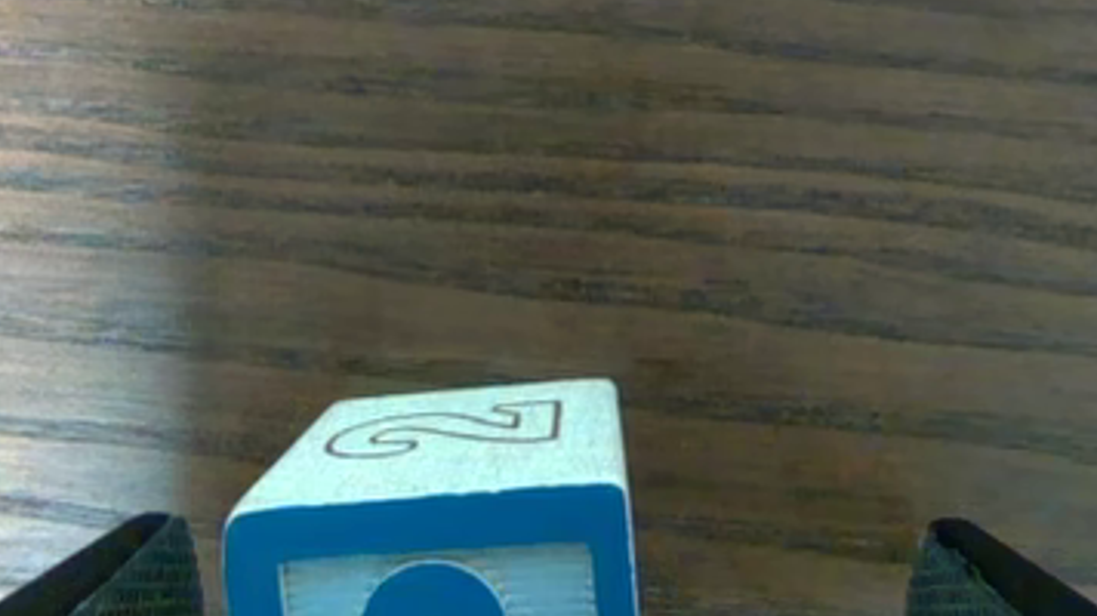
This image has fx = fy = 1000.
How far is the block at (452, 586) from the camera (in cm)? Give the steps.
True size ~ 2.8 cm
Edge pixels: (229, 604), (631, 573)
Apparent size = sqrt((631 - 229)**2 + (604 - 573)**2) = 403 px
Distance = focal length * true size / apparent size = 1000 * 2.8 / 403 = 6.9 cm
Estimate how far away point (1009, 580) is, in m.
0.080
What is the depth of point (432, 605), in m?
0.068
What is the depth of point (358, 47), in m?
0.100
